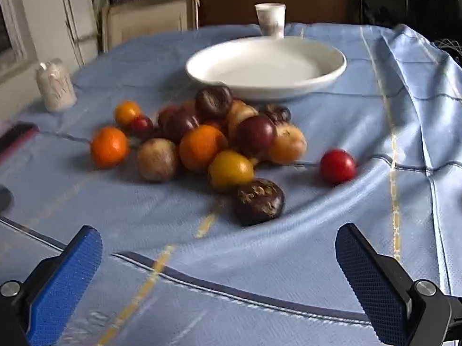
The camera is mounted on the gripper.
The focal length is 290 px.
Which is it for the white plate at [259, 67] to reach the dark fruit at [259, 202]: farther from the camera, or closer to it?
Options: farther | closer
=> closer
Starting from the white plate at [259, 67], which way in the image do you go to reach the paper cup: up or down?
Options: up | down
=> up
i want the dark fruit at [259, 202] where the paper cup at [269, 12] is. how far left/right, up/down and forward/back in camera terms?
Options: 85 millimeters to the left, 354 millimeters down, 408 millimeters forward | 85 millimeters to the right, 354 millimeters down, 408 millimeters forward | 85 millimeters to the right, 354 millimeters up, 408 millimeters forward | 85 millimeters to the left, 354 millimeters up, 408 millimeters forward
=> 85 millimeters to the right, 354 millimeters up, 408 millimeters forward
